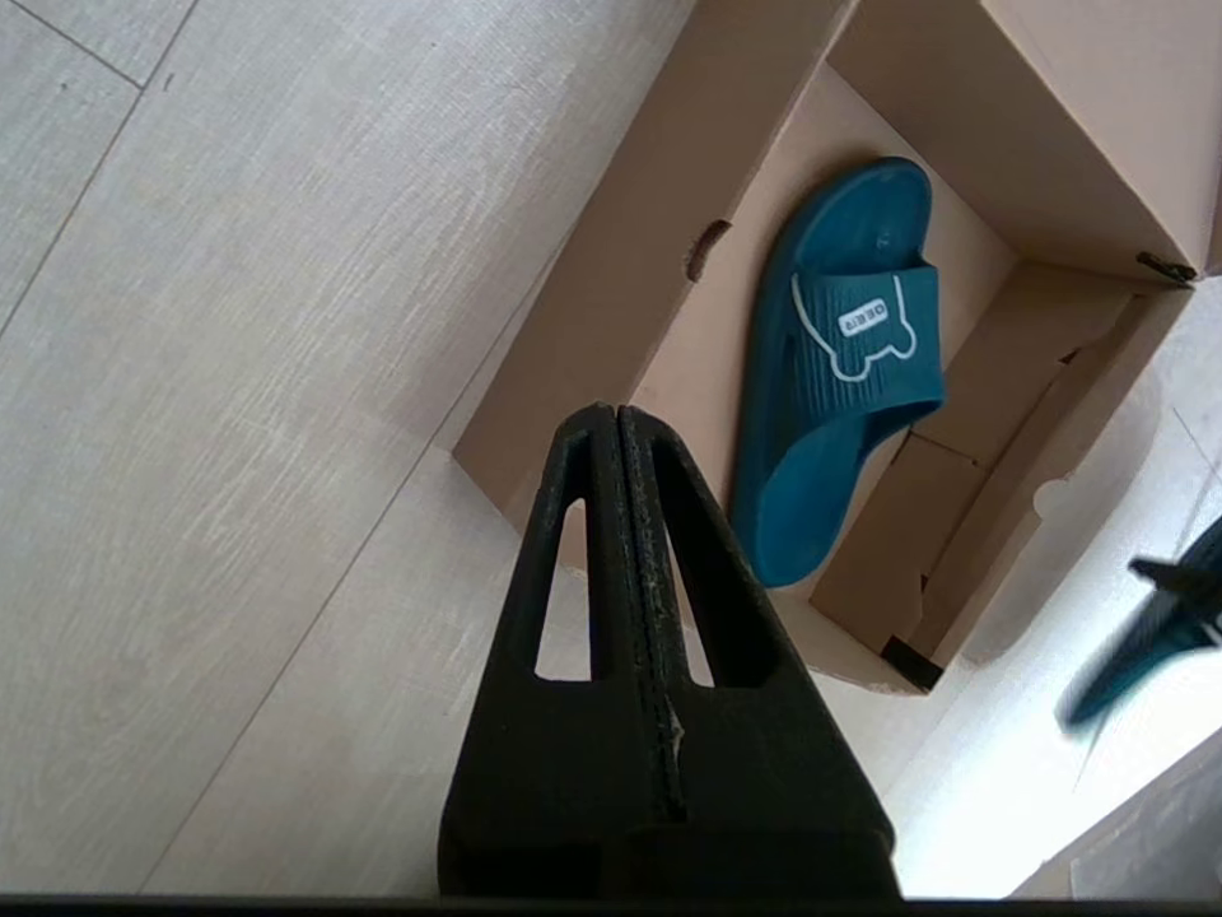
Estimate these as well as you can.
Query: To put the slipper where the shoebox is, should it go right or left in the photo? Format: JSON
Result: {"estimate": "right"}
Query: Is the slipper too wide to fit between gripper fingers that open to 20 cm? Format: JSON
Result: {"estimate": false}
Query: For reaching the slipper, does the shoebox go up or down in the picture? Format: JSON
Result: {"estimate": "down"}
